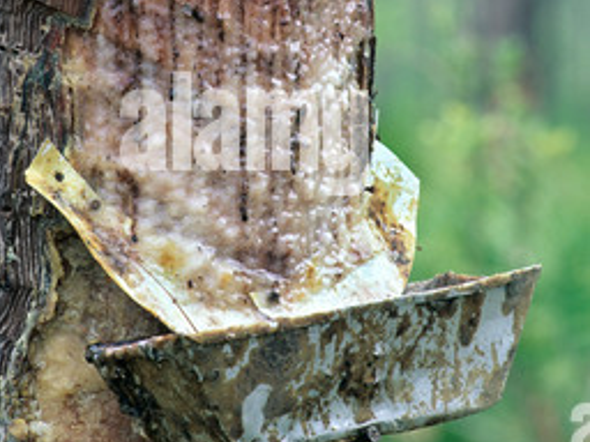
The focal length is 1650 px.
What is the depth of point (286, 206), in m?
1.118
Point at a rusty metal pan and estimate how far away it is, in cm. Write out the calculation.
Pixel: (323, 374)
Edge pixels: (130, 410), (522, 328)
Size in pixels = sqrt((522 - 130)**2 + (410 - 328)**2) = 400 px
Actual size ~ 25.5 cm
Distance from the camera = focal length * actual size / size in pixels = 1650 * 25.5 / 400 = 105.2 cm
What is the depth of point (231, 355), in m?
1.010
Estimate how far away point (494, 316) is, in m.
1.099
